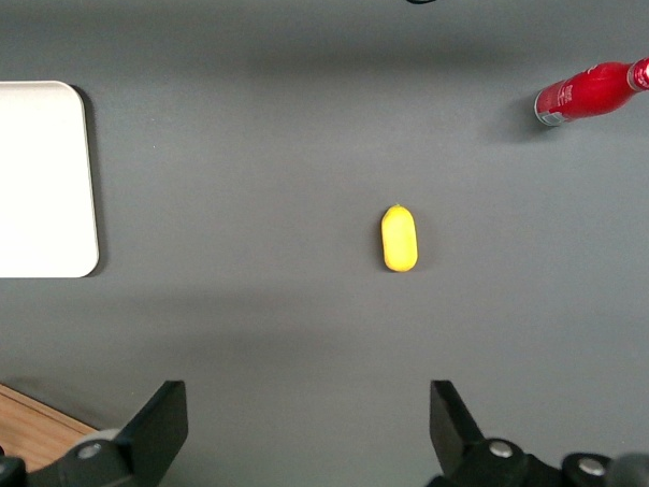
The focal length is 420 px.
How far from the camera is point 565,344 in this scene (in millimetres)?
584

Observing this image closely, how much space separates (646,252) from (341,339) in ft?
1.44

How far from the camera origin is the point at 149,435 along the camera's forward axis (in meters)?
0.11

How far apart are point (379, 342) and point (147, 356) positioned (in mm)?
340

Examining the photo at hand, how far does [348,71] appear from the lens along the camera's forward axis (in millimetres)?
538

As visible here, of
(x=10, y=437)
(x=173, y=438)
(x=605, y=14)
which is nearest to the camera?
(x=173, y=438)

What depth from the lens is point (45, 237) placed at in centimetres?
58.5

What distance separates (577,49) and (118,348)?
2.462ft

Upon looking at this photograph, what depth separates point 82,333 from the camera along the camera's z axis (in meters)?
0.61

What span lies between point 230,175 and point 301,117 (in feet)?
0.40

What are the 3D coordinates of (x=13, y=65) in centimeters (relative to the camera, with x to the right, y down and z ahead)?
(-41.2, -23.7, 55.0)

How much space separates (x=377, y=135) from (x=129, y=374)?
0.50 m

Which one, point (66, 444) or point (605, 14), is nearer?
point (605, 14)

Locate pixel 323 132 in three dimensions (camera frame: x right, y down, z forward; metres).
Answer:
(-0.001, -0.147, 0.551)

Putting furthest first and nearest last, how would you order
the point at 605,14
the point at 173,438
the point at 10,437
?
the point at 10,437, the point at 605,14, the point at 173,438

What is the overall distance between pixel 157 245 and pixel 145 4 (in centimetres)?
31.5

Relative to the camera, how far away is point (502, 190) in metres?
0.55

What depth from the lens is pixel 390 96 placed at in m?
0.54

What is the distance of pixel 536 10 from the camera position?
51.9cm

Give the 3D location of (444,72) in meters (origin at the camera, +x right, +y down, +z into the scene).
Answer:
(0.155, -0.222, 0.534)

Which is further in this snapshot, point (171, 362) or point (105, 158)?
point (171, 362)

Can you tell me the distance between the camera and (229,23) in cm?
53.3
